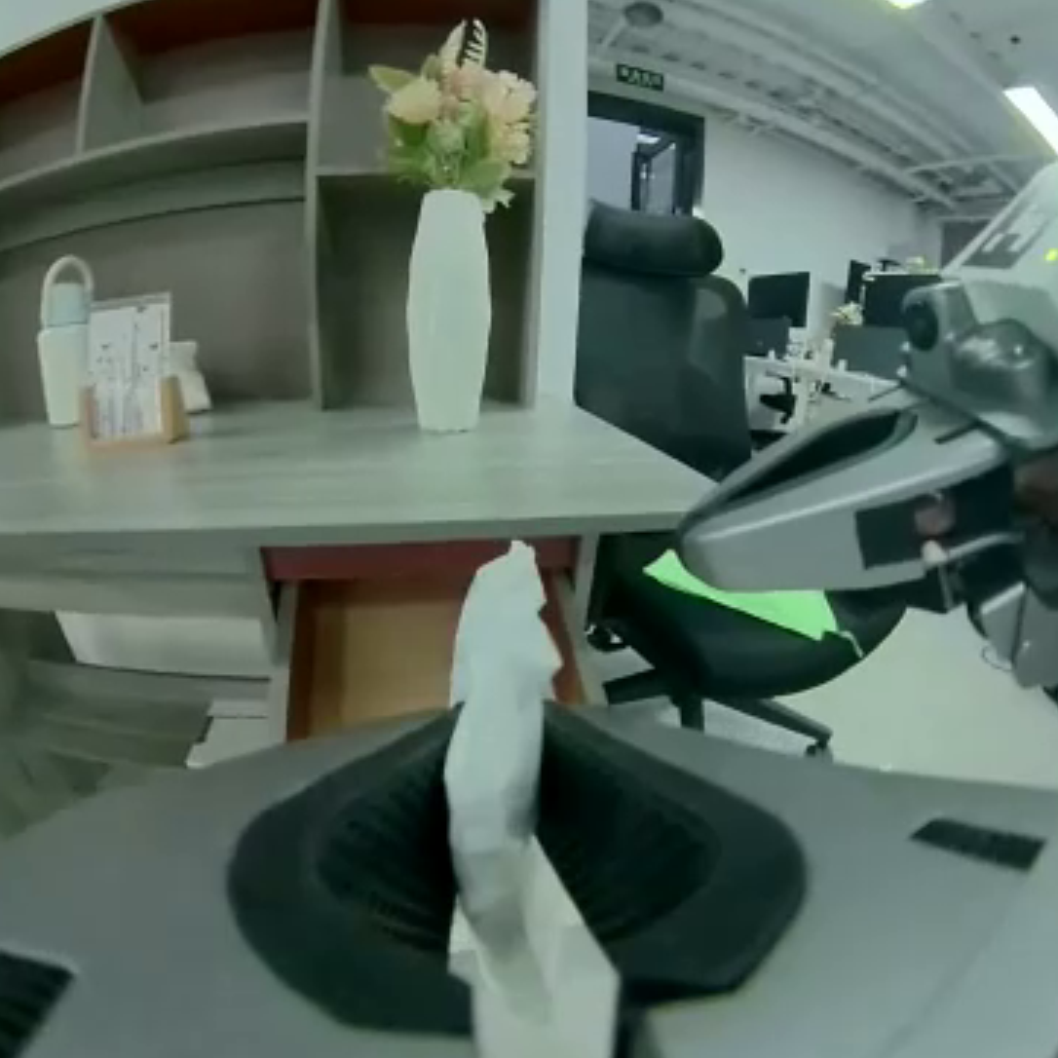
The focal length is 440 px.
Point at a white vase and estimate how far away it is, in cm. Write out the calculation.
Pixel: (451, 305)
Endpoints: (407, 311), (489, 311)
Span in the image = 489 - 407 = 82 px
Real span: about 7.1 cm
Distance from the camera = focal length * real span / span in the image = 440 * 7.1 / 82 = 38.1 cm
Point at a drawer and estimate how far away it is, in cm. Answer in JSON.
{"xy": [393, 650], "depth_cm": 30.5}
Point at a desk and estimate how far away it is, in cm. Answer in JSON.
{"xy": [235, 504], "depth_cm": 22.4}
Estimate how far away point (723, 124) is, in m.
2.695
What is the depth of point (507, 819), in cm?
9.4
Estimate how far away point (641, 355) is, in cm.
88.5
